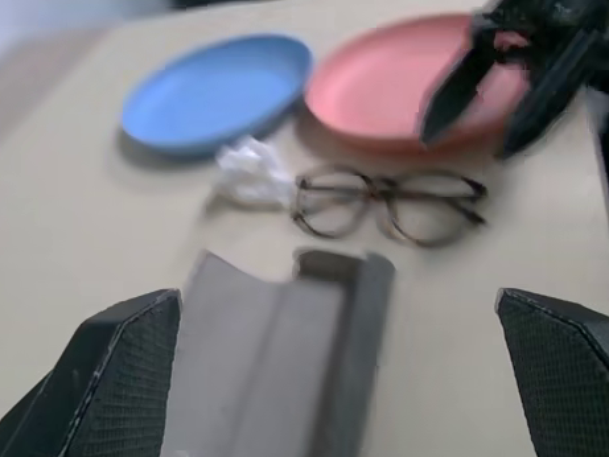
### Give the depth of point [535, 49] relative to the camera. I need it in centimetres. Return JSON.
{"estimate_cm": 31.3}

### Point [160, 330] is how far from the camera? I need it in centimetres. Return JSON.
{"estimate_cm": 9.0}

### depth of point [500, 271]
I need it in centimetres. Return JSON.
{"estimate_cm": 29.5}

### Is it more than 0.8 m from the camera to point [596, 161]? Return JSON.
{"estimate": false}

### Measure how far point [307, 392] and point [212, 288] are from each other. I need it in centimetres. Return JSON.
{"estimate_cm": 10.5}

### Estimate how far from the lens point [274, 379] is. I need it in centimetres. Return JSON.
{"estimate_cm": 27.7}

